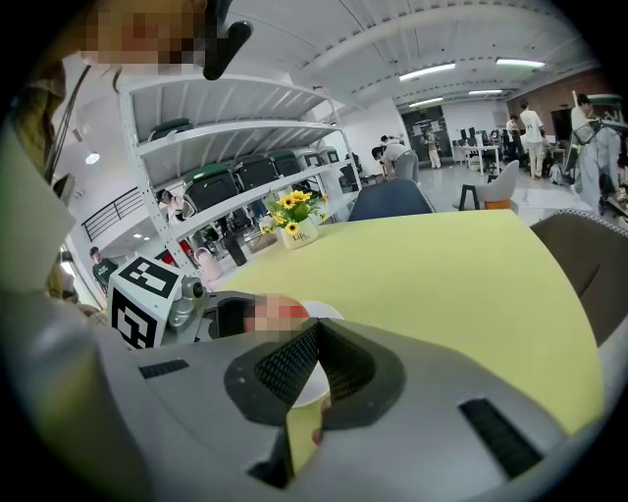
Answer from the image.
Between the spot at pixel (x=425, y=183) and the spot at pixel (x=229, y=273), the more distant from the lens is the spot at pixel (x=425, y=183).
The picture puts the spot at pixel (x=253, y=238) at a depth of 95.5 cm.
Of the pair the spot at pixel (x=412, y=305) and the spot at pixel (x=372, y=167), the one farther out is the spot at pixel (x=372, y=167).
From where the picture was taken, the spot at pixel (x=294, y=169) is about 118.3 cm away.
